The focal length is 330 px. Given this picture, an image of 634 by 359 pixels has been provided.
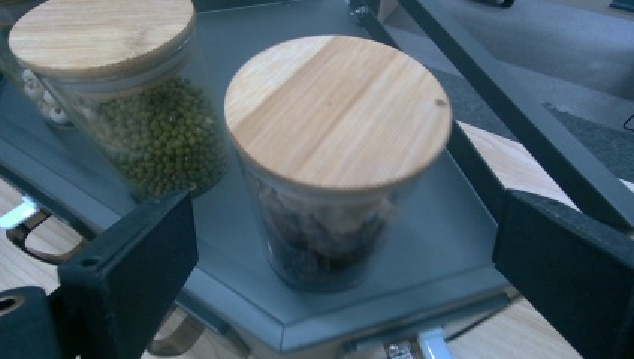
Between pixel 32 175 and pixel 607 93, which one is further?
pixel 607 93

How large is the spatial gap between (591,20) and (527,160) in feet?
7.042

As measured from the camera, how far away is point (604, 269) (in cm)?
6.1

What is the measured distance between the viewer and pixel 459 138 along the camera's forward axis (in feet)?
0.580

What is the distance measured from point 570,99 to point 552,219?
1.750 metres

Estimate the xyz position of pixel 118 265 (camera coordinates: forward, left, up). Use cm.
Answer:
(6.0, 3.6, -1.6)

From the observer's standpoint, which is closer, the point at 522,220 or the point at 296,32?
the point at 522,220

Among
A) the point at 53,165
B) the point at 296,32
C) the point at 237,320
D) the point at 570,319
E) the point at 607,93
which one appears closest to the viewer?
the point at 570,319

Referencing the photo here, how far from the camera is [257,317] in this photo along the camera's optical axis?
0.384 ft

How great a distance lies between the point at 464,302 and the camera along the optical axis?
12.8cm

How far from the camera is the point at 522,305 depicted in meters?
0.249

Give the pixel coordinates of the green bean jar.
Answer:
[141, 112]

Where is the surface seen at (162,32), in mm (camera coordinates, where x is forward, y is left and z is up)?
(121, 58, 55)

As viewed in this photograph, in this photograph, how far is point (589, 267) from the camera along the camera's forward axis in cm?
6.4

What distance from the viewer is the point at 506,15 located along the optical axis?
185.1 centimetres

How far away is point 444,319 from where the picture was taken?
5.13 inches

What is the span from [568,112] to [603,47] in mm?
616

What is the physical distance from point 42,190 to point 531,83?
5.912 feet
